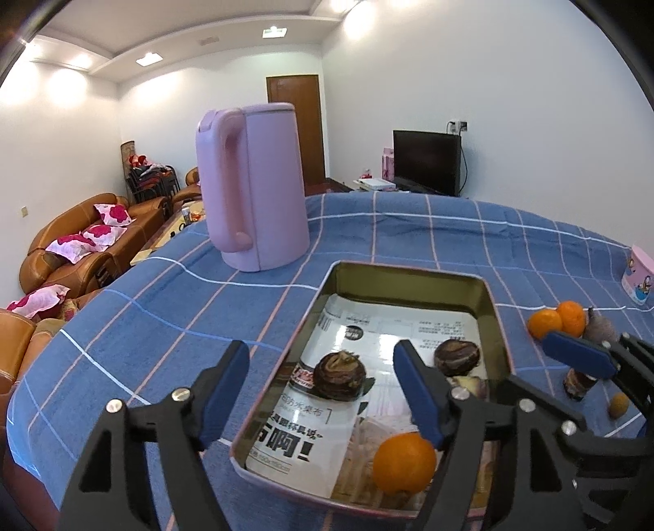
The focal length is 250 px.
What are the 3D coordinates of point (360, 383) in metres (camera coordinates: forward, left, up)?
(0.156, -0.027, -0.070)

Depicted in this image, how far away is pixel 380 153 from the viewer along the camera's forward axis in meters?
2.43

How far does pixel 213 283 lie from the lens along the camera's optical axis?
0.30m

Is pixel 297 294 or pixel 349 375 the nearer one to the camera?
pixel 349 375

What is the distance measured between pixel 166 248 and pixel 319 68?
4548 millimetres

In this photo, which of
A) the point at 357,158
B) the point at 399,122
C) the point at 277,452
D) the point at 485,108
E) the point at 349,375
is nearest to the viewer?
the point at 277,452

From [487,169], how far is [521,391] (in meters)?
1.65

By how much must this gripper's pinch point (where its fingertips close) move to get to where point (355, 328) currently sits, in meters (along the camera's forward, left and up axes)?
(0.094, -0.033, -0.010)

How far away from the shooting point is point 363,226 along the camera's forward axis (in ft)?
1.26

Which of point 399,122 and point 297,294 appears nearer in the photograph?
point 297,294

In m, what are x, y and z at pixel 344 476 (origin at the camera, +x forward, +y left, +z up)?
(0.114, -0.015, -0.117)

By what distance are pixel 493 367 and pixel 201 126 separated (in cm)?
32.5

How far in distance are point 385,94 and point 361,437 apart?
274.2 cm

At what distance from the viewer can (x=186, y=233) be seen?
0.40m

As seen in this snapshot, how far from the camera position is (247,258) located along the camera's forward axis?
317 mm

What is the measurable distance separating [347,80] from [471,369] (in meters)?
3.63

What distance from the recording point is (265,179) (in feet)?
0.90

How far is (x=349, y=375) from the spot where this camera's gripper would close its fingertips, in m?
0.04

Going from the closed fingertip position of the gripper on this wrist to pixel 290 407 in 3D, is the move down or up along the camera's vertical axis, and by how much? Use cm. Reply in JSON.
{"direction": "down", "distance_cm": 5.3}

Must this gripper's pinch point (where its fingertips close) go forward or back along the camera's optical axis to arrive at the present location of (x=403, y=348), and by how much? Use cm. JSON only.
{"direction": "back", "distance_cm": 2.6}

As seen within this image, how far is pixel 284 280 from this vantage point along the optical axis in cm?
30.5

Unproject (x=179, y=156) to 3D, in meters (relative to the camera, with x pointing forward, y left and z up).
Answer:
(3.250, 2.285, 2.000)

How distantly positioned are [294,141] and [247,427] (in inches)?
12.35

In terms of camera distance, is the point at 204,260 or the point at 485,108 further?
the point at 485,108

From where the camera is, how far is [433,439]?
0.06 metres

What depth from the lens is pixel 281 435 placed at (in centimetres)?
13.5

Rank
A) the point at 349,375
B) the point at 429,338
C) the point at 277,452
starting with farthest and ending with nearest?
the point at 429,338
the point at 349,375
the point at 277,452
